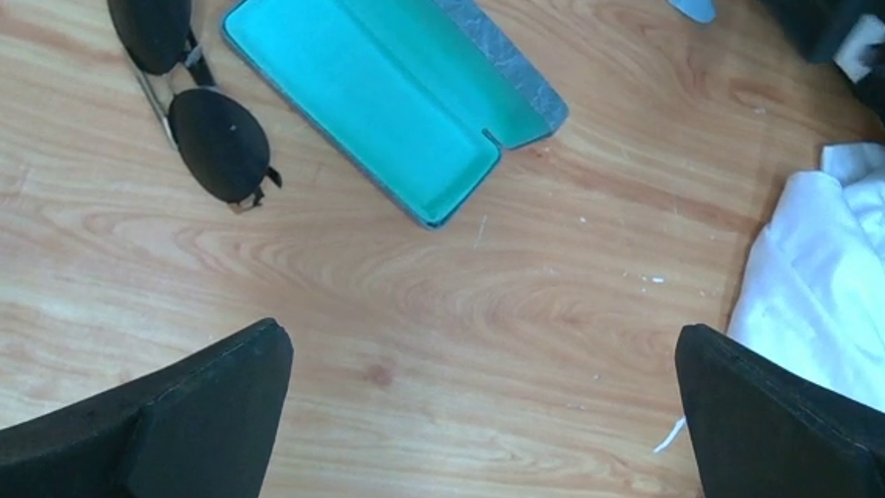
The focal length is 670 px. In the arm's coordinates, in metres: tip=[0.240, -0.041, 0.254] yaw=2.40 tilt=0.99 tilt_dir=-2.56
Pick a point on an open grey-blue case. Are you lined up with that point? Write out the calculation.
Open grey-blue case: pixel (381, 61)
Where the gripper would land, going straight down: (329, 304)
Error right in the picture: about 0.023 m
Error up in the picture: about 0.141 m
Picture right, in the arm's axes = (cos(yaw), sin(yaw)) = (cos(2.40), sin(2.40)) = (-0.737, 0.675)
Picture up, in the arm's axes = (-sin(yaw), cos(yaw)) = (-0.675, -0.737)
Move = error right * picture right + error up * picture up = 0.023 * (-0.737, 0.675) + 0.141 * (-0.675, -0.737) = (-0.112, -0.088) m
Goal = tip + move = (0.240, -0.041) + (-0.112, -0.088) = (0.128, -0.129) m
Length of the move = sqrt((-0.112)^2 + (-0.088)^2) = 0.142 m
Lined up (within 0.02 m)? 0.142 >= 0.02, so no
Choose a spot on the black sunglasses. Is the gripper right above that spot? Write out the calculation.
Black sunglasses: pixel (221, 147)
Where the gripper would land, going straight down: (329, 304)
Error right in the picture: about -0.060 m
Error up in the picture: about 0.078 m
Picture right, in the arm's axes = (cos(yaw), sin(yaw)) = (cos(2.40), sin(2.40)) = (-0.737, 0.675)
Picture up, in the arm's axes = (-sin(yaw), cos(yaw)) = (-0.675, -0.737)
Move = error right * picture right + error up * picture up = -0.060 * (-0.737, 0.675) + 0.078 * (-0.675, -0.737) = (-0.008, -0.098) m
Goal = tip + move = (0.240, -0.041) + (-0.008, -0.098) = (0.232, -0.139) m
Length of the move = sqrt((-0.008)^2 + (-0.098)^2) = 0.098 m
Lined up (within 0.02 m)? 0.098 >= 0.02, so no
